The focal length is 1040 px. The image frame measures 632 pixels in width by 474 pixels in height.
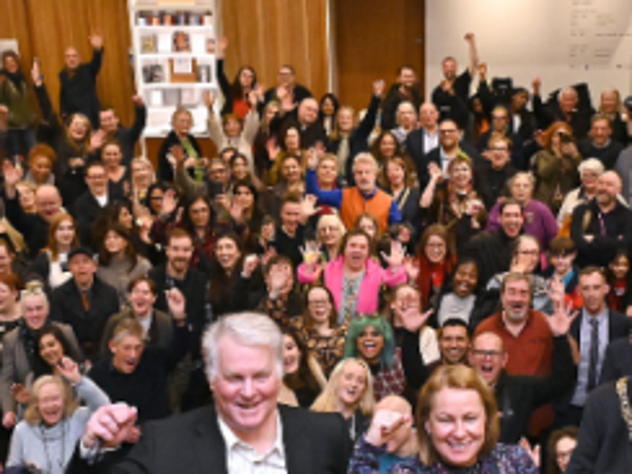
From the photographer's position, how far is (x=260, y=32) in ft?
41.6

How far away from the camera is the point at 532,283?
18.7ft

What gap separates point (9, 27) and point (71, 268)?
8.01 metres

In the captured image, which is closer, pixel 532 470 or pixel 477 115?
pixel 532 470

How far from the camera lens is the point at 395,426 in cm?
244

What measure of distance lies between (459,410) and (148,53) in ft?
35.5

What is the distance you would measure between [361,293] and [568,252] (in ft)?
4.51

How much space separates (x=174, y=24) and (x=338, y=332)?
7.67m

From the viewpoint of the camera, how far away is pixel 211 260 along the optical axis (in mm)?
6675

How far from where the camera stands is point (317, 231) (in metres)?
6.79

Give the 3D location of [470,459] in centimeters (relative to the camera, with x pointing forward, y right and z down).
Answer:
(246, 37, 54)

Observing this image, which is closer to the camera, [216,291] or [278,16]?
[216,291]

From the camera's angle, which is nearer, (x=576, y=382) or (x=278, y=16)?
(x=576, y=382)

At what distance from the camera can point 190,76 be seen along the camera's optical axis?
1272 centimetres

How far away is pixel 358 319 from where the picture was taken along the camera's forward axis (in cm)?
569

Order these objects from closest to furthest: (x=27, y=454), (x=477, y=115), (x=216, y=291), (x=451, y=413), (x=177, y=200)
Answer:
(x=451, y=413)
(x=27, y=454)
(x=216, y=291)
(x=177, y=200)
(x=477, y=115)

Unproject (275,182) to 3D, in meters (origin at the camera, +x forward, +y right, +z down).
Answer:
(8.38, -0.31, -0.42)

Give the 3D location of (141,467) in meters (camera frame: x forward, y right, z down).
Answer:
(2.55, -0.42, 0.56)

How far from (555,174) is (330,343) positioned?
3434 mm

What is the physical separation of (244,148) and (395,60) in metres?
4.17

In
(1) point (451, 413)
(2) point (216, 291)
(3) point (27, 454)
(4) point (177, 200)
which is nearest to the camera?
(1) point (451, 413)

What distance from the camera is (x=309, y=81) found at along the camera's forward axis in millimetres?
12960

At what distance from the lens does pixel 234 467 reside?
2.57m
